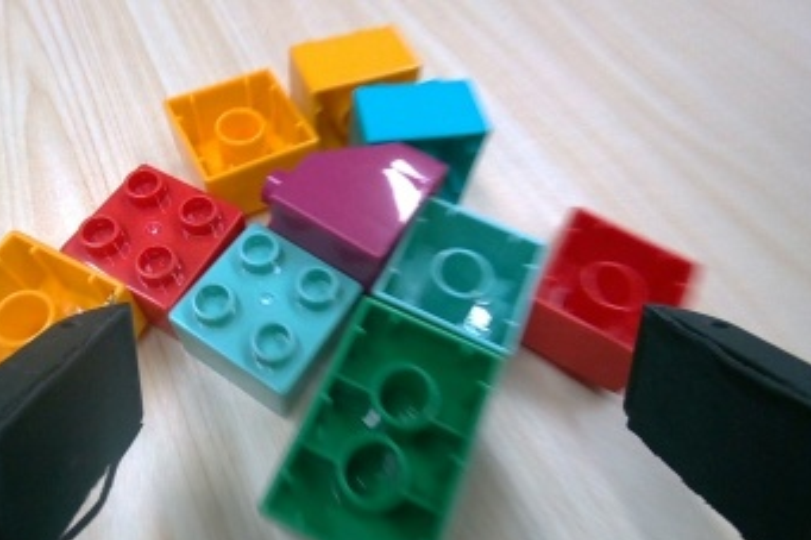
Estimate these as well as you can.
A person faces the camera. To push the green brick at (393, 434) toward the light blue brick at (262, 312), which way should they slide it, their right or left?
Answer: right
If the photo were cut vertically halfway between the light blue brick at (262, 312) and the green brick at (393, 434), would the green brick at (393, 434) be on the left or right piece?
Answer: right
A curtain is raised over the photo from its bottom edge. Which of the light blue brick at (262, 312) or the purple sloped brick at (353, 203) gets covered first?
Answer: the light blue brick
